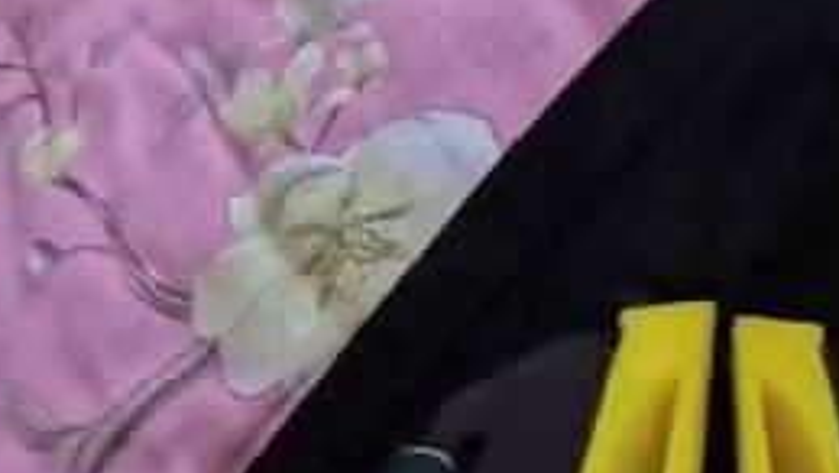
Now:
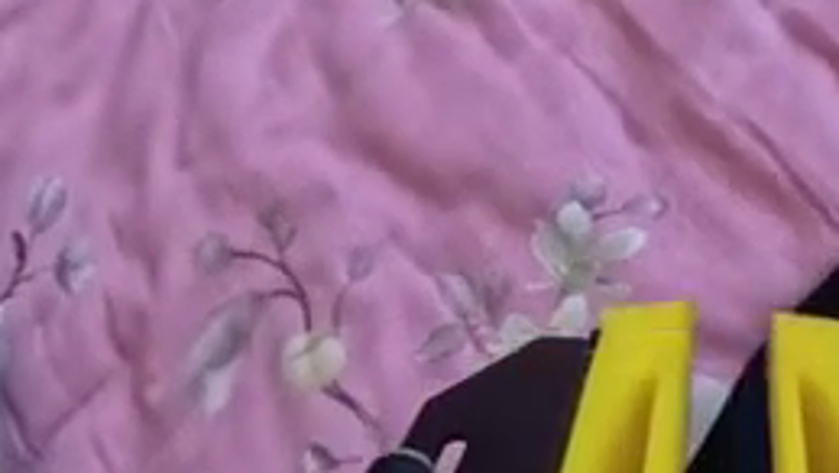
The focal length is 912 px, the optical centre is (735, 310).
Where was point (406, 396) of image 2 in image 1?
[144, 183]
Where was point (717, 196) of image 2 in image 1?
out of view
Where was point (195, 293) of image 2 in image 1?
out of view
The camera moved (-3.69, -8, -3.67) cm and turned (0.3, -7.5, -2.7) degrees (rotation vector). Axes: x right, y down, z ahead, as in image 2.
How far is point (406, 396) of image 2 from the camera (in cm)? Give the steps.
Match in image 1: (144, 183)
Lens distortion: too large to triangulate
Depth by eye ≈ 30.9 cm
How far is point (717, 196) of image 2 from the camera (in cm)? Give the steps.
Match in image 1: out of view, so can't triangulate
Depth by eye ≈ 31.0 cm
